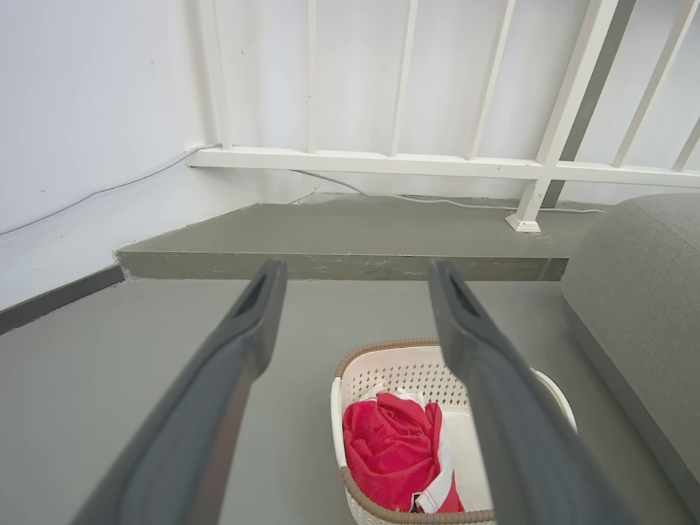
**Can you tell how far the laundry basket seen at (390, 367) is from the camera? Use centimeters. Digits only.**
54.8

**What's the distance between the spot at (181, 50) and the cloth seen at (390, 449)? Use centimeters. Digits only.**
78.5

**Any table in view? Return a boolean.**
false

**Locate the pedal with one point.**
not found

